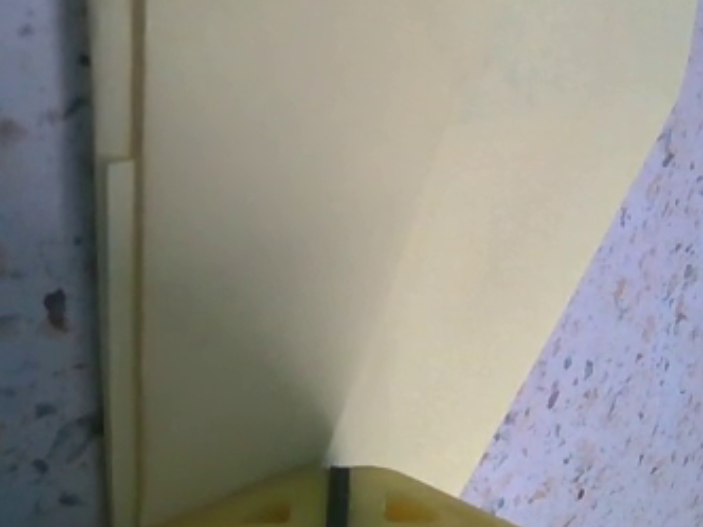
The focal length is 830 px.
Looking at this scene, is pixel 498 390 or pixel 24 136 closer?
pixel 24 136

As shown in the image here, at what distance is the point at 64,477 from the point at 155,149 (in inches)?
1.15

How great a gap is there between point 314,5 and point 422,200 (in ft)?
0.089

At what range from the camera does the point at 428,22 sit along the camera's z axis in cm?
8.5

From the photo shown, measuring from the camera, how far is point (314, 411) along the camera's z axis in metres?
0.089

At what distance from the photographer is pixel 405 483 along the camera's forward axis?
0.085m

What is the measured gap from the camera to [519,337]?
0.117 metres

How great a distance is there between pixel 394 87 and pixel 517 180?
2.8 centimetres

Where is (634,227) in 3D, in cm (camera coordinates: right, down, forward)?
(4.5, -0.6, 13.3)

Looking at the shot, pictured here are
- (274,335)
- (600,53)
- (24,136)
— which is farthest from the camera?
(600,53)

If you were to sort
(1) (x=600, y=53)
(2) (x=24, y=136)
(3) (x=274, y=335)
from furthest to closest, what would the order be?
(1) (x=600, y=53) > (3) (x=274, y=335) > (2) (x=24, y=136)

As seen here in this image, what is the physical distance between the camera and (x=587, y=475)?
14.7 cm

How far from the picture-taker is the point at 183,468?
7.8 centimetres

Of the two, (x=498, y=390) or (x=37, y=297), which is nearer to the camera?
(x=37, y=297)

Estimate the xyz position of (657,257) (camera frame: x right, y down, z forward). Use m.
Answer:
(0.052, -0.001, 0.142)

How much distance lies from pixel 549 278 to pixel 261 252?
0.180 feet

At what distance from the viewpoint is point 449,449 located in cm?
11.2

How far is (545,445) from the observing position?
13.2 centimetres

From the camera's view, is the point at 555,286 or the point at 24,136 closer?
the point at 24,136

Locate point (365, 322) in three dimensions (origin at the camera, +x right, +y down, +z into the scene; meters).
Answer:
(0.001, 0.006, 0.091)

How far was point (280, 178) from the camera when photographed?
0.076 meters

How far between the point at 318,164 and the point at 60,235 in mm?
26

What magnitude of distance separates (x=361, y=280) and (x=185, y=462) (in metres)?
0.026
